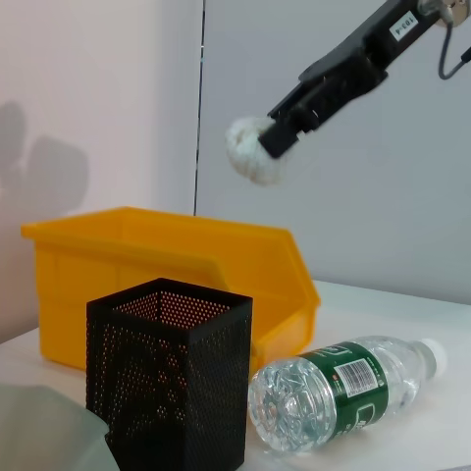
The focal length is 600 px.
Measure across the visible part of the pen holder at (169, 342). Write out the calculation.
Actual span ≈ 9.4 cm
Opposite edges: (87, 373), (247, 376)
Span in pixels = √((247 − 87)² + (376 − 373)²) = 160 px
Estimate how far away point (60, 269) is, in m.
0.482
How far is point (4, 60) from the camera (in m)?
0.536
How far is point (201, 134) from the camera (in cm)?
85.1
